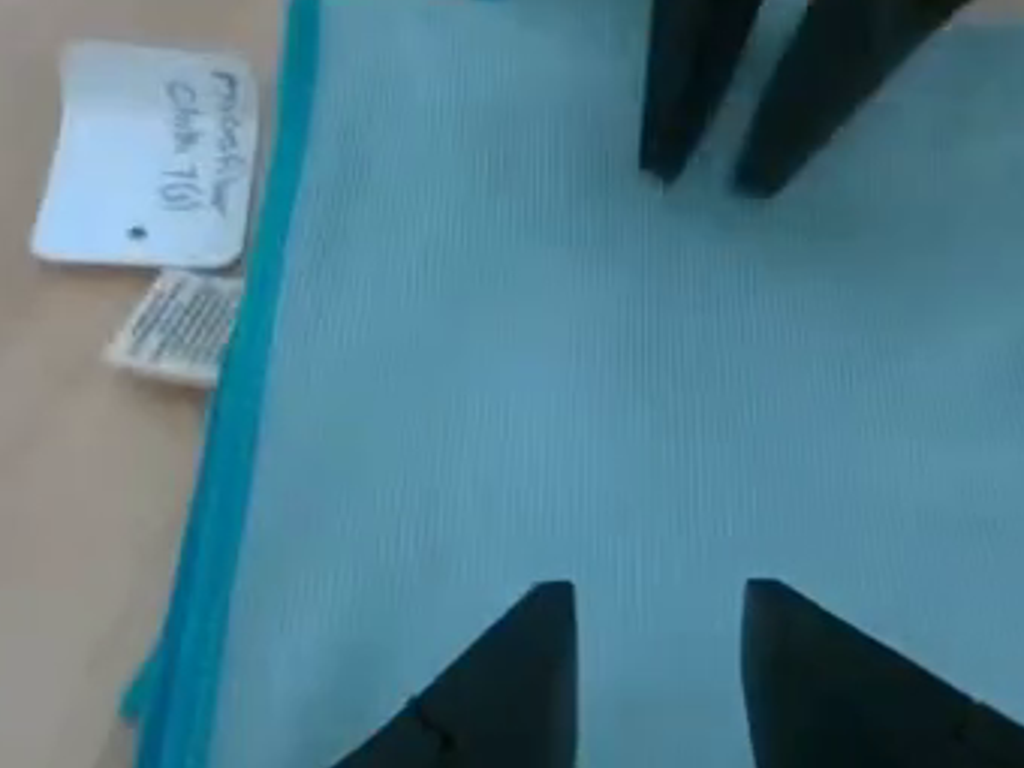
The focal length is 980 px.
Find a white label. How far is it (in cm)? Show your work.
Position in the image: (176, 332)
Edges: (137, 311), (227, 338)
Size in pixels = sqrt((227 - 137)**2 + (338 - 311)**2) = 94 px
Real size ~ 1.6 cm
Distance from the camera = focal length * real size / size in pixels = 980 * 1.6 / 94 = 16.7 cm
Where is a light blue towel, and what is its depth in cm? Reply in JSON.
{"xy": [917, 390], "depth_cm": 16.9}
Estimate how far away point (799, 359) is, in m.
0.170
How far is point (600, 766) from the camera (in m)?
0.135
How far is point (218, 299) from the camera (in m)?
0.167
